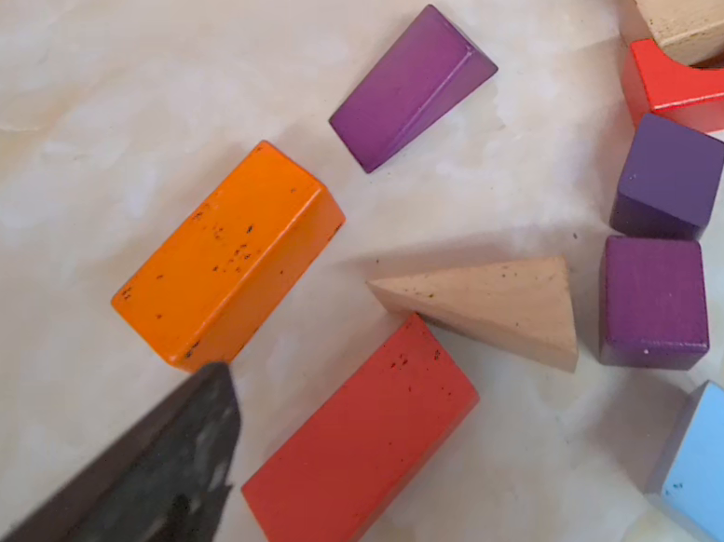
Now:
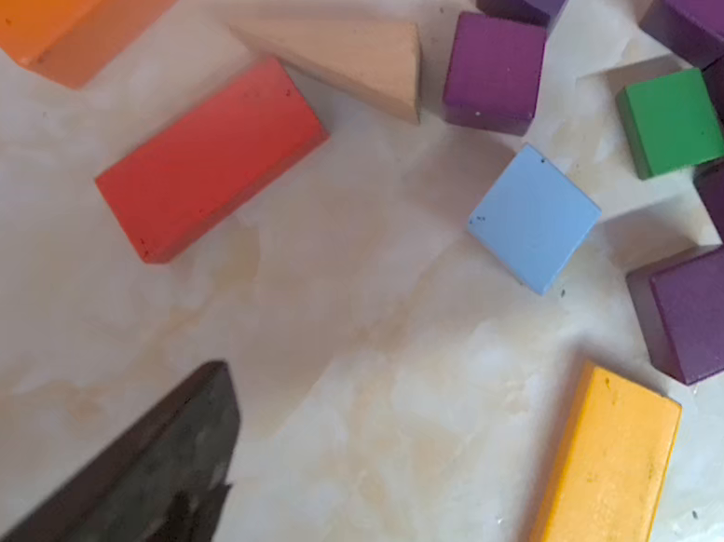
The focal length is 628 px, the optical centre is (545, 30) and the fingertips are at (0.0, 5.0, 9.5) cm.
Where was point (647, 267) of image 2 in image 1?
out of view
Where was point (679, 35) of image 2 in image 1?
out of view
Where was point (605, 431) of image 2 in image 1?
out of view
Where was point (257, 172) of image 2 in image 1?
[413, 457]
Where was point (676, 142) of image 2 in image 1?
out of view
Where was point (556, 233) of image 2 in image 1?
out of view
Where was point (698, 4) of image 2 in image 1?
out of view
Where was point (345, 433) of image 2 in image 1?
out of view
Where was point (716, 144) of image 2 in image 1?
out of view
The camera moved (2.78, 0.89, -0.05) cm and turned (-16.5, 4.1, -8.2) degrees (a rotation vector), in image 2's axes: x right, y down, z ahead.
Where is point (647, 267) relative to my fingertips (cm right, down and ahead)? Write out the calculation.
In image 1: out of view, so can't triangulate
Depth by eye ~ 20.2 cm
Right of the camera ~ 3.3 cm
Down from the camera ~ 7.2 cm
Offset = (right, down, depth) - fingertips = (3.3, 7.2, 20.2) - (0.0, 5.0, 9.5) = (3.3, 2.2, 10.7) cm
Would closing now pinch that exact spot? no
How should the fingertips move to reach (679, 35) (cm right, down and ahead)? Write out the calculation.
In image 1: out of view, so can't triangulate
Depth by eye ~ 22.4 cm
Right of the camera = (x - centre x) * depth / focal length = (679 - 545) * 22.4 / 628 = 4.8 cm
Down from the camera = (y - centre y) * depth / focal length = (35 - 30) * 22.4 / 628 = 0.2 cm
Offset = (right, down, depth) - fingertips = (4.8, 0.2, 22.4) - (0.0, 5.0, 9.5) = (4.8, -4.8, 12.9) cm
Would closing now pinch that exact spot? no
